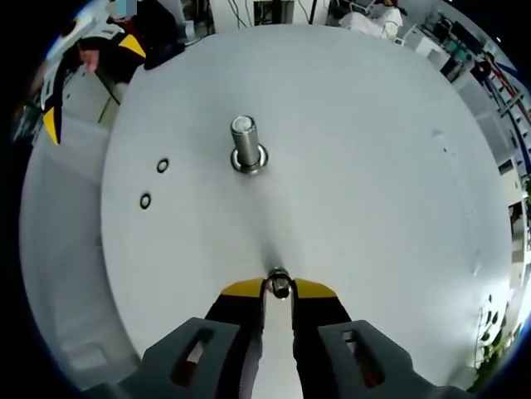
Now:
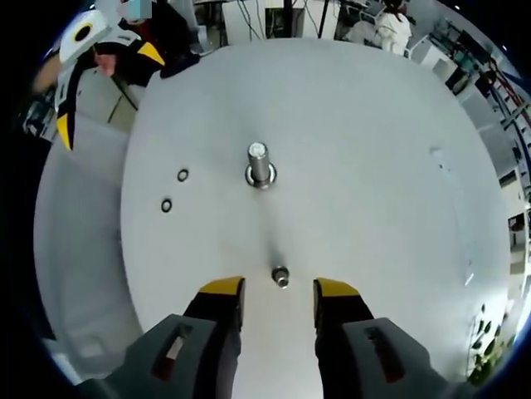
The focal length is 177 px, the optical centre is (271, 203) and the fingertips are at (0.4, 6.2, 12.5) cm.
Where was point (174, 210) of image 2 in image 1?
[153, 205]
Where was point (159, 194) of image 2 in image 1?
[138, 188]
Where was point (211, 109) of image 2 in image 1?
[195, 94]
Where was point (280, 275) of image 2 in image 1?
[276, 276]
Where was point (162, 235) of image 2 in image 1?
[141, 235]
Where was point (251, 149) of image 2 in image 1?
[235, 123]
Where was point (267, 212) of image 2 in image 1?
[258, 201]
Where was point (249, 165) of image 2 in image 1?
[235, 148]
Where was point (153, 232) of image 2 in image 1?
[132, 232]
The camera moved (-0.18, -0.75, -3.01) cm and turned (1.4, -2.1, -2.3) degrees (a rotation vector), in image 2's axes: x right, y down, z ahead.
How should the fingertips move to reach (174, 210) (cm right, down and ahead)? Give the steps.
Match in image 1: (153, 205)
Lens distortion: too large to triangulate
Estimated depth ≈ 20.3 cm
Right of the camera ≈ -12.5 cm
Down from the camera ≈ 0.9 cm
From the fingertips = (right, down, depth) - fingertips = (-12.5, 0.9, 20.3) - (0.4, 6.2, 12.5) = (-12.9, -5.3, 7.8) cm
Would the fingertips close on that exact spot? no
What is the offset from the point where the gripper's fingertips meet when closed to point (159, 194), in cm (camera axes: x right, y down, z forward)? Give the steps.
Match in image 1: (138, 188)
Lens distortion: too large to triangulate
Estimated depth ≈ 21.0 cm
Right of the camera ≈ -15.5 cm
Down from the camera ≈ -1.3 cm
From the fingertips = (right, down, depth) - fingertips = (-15.5, -1.3, 21.0) - (0.4, 6.2, 12.5) = (-15.9, -7.5, 8.5) cm
Would the fingertips close on that exact spot? no
